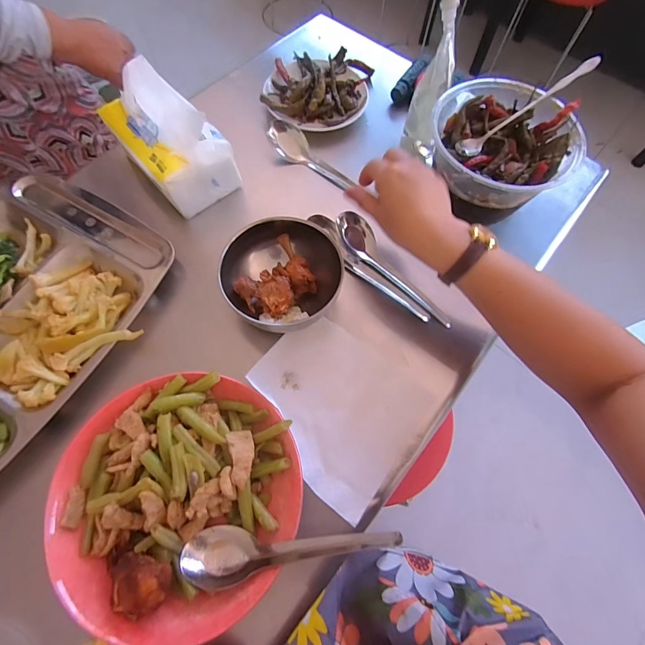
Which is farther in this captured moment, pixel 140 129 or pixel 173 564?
pixel 140 129

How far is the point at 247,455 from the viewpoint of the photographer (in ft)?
0.97

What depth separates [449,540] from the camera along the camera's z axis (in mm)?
997

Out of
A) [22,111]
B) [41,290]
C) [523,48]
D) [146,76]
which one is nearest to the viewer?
[41,290]

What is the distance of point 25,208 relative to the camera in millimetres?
405

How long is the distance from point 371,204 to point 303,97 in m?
0.24

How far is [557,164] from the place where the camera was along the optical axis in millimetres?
395

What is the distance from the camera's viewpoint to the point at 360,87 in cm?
50.9

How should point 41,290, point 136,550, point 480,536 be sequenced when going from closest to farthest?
point 136,550, point 41,290, point 480,536

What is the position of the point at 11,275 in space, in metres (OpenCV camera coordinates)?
(-0.338, -0.051, 0.381)

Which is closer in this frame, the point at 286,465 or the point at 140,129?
the point at 286,465

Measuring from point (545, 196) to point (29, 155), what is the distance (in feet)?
2.94

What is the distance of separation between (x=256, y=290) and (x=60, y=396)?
0.21m

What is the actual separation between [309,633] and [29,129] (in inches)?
35.26

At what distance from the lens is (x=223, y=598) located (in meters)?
0.27

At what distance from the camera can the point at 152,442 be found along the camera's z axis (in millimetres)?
285

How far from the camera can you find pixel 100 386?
1.232ft

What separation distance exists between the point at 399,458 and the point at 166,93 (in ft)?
1.59

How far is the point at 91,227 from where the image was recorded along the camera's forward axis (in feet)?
1.33

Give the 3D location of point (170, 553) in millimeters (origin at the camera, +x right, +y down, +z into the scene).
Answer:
(-120, 182, 276)

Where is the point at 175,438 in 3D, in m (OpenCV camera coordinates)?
(-0.121, 0.095, 0.289)

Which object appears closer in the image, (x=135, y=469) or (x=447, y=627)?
(x=135, y=469)

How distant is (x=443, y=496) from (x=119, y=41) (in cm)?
126.6
